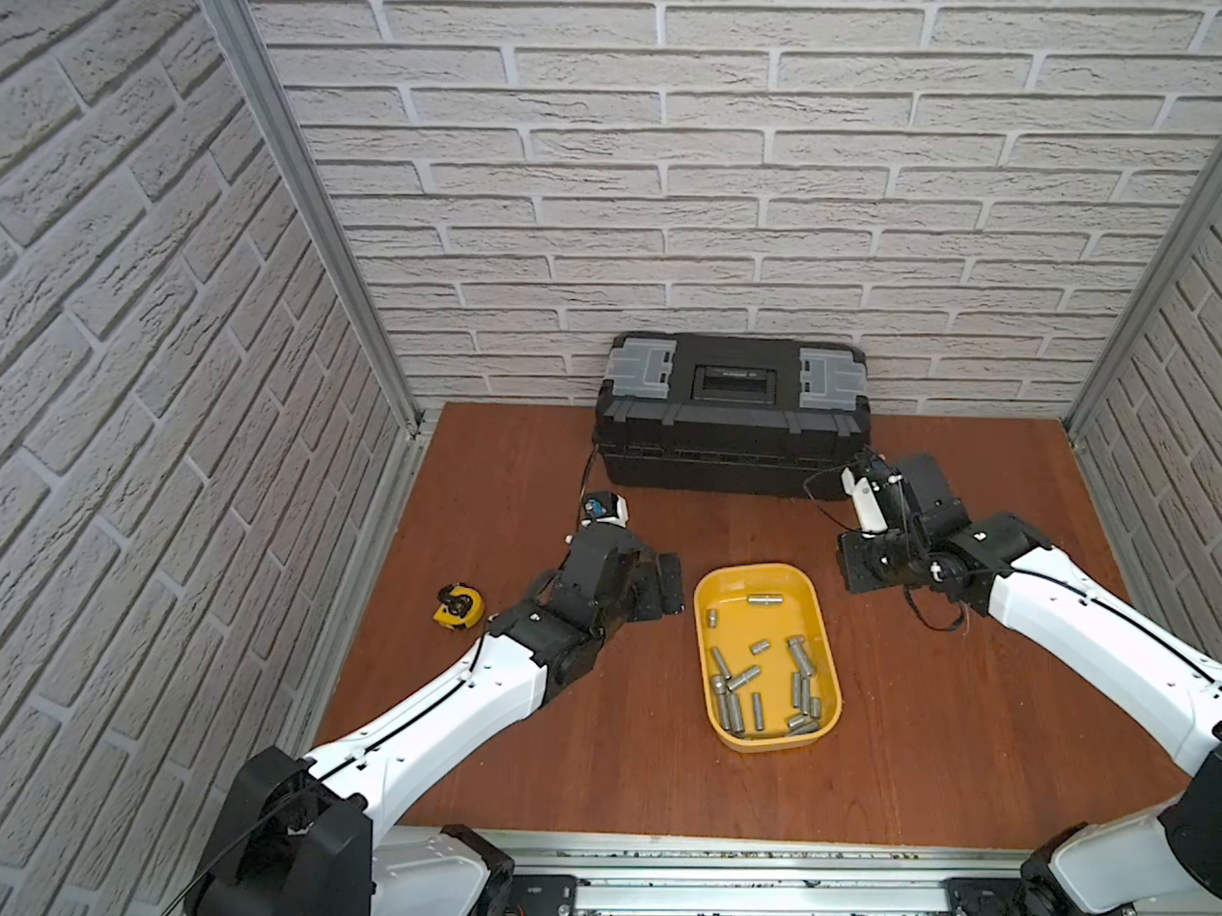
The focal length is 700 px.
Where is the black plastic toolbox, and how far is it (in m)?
(688, 413), 1.005 m
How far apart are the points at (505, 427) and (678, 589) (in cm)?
59.3
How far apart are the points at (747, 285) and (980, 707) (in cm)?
68.7
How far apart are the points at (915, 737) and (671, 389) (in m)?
0.577
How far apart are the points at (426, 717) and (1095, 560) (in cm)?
96.3
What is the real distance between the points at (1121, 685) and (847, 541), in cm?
29.9
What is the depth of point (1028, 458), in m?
1.198
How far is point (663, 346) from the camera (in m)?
1.089
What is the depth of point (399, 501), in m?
1.139
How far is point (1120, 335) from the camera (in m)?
1.105
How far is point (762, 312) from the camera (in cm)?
111.2
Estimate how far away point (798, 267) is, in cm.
105.1
